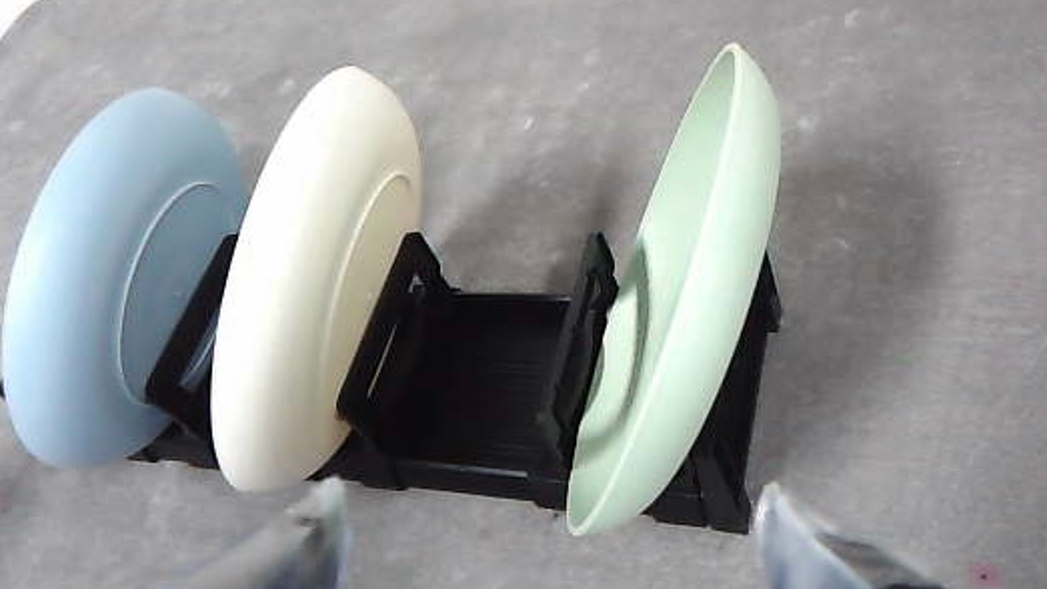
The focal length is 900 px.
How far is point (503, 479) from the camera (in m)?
0.430
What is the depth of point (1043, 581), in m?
0.344
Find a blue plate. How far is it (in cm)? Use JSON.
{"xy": [137, 205], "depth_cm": 42.5}
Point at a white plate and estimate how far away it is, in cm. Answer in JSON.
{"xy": [333, 209], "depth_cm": 34.6}
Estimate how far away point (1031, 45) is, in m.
0.486
